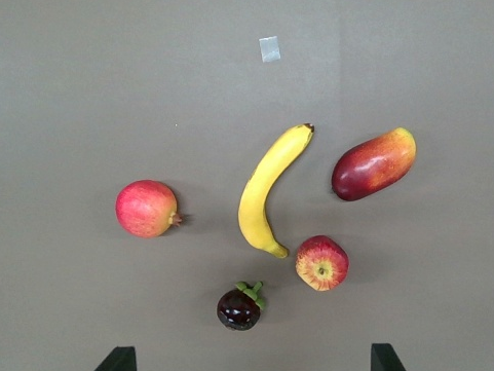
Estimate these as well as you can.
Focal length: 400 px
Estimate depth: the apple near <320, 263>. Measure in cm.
Roughly 51.7 cm.

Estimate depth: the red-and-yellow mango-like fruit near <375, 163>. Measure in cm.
Roughly 49.3 cm.

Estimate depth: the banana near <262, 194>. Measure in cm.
Roughly 52.8 cm.

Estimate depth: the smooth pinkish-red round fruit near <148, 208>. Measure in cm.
Roughly 50.5 cm.

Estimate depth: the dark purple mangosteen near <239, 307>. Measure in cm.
Roughly 54.8 cm.

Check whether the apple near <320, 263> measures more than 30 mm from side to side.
Yes

